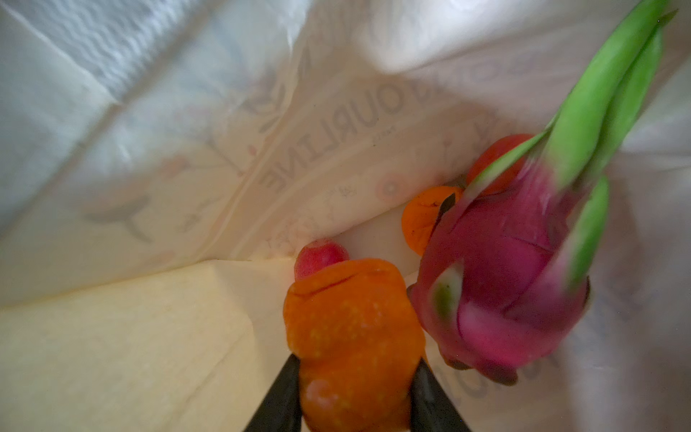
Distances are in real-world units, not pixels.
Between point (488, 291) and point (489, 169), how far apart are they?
5.2 cm

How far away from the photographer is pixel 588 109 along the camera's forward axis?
94 millimetres

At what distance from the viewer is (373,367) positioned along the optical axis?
0.252 ft

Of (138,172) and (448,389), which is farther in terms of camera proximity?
(448,389)

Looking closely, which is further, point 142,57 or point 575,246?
point 575,246

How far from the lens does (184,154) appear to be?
7.9 centimetres

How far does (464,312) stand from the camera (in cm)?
11.0

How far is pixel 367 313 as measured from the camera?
0.083m

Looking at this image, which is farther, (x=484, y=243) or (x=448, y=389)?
(x=448, y=389)

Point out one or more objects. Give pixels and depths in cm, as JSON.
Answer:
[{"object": "orange fruit", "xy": [351, 318], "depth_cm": 8.2}]

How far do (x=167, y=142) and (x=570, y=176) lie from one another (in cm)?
14.9

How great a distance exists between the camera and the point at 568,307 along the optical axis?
10.2 centimetres

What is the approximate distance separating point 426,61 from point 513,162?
5.6cm

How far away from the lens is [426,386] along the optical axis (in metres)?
0.075

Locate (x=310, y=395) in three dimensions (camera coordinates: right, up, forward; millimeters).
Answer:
(-13, -49, 76)

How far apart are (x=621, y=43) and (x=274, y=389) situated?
0.162 meters

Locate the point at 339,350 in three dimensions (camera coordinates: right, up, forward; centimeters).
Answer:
(-0.4, -3.8, 7.9)

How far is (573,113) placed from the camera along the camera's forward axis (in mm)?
97
